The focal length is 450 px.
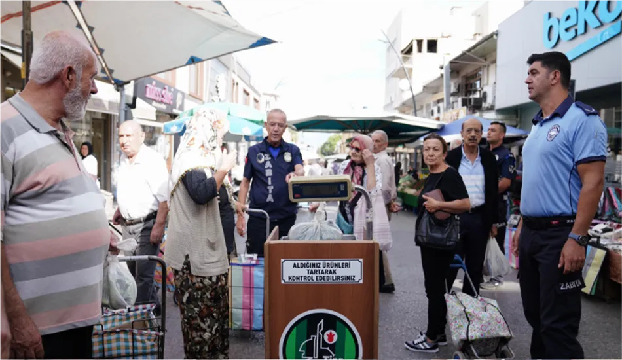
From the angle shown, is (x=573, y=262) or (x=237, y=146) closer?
(x=573, y=262)

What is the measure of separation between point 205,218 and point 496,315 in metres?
2.23

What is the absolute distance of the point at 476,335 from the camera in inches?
127

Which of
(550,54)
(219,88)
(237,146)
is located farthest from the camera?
(237,146)

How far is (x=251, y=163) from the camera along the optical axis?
455cm

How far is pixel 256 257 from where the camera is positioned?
4105 mm

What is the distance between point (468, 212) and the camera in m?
4.16

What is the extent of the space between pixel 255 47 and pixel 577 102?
3758 millimetres

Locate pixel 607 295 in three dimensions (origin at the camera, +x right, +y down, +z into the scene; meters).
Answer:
(3.39, 1.32, 5.15)

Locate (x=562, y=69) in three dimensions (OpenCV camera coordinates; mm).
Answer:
(1497, -656, 2682)

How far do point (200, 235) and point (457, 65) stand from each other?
23.6 meters

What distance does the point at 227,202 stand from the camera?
3.83 m

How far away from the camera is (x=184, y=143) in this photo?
310 centimetres

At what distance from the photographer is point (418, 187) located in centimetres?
1352

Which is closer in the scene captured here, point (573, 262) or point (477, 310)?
point (573, 262)

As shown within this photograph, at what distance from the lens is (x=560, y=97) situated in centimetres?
271

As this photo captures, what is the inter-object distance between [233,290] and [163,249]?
3.53 ft

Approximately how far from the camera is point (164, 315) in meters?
2.87

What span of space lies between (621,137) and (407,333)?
25.3 ft

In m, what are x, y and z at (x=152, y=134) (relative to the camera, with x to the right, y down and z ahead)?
(-6.72, -1.93, 19.17)

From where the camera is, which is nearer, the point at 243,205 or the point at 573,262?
the point at 573,262

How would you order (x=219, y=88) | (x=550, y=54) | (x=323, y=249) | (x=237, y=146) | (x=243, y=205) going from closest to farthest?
(x=323, y=249), (x=550, y=54), (x=243, y=205), (x=219, y=88), (x=237, y=146)

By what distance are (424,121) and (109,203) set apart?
931 cm
